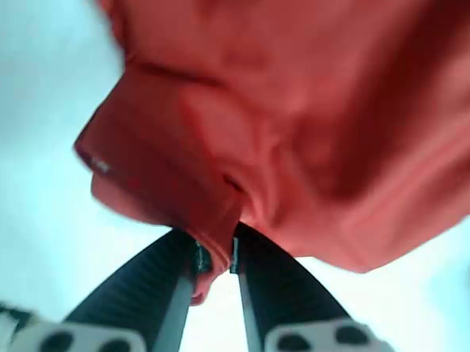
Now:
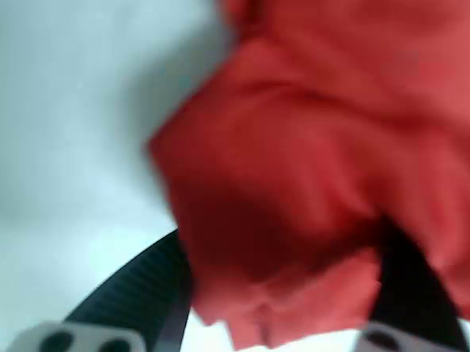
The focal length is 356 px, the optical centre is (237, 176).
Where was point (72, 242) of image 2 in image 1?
[46, 207]
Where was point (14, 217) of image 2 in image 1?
[4, 188]
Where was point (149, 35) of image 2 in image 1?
[91, 62]
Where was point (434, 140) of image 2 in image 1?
[284, 130]
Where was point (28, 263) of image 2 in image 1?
[14, 224]
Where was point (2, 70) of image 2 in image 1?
out of view
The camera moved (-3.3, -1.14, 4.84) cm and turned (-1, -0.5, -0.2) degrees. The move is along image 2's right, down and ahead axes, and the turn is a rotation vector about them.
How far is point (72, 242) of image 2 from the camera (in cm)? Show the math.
Match in image 1: (46, 207)
Lens distortion: small
With the camera's turn undone = (46, 207) rotated by (1, 0.5, 0.2) degrees = (50, 200)
Parallax in y = 200 - 242 = -42 px
Pixels from centre = 200 - 176 = 24 px
Depth = (focal length · move down - pixels from centre · move ahead) / parallax = (356 · (-1.14) - 24 · 4.84) / (-42) = (-405.84 - 116.16) / (-42) = -522 / (-42) = 12.4 cm
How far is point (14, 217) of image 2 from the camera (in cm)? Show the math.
Match in image 1: (4, 188)
Lens distortion: small
With the camera's turn undone = (4, 188) rotated by (1, 0.5, 0.2) degrees = (8, 181)
Parallax in y = 181 - 217 = -36 px
Pixels from centre = 181 - 176 = 5 px
Depth = (focal length · move down - pixels from centre · move ahead) / parallax = (356 · (-1.14) - 5 · 4.84) / (-36) = (-405.84 - 24.2) / (-36) = -430.04 / (-36) = 11.9 cm
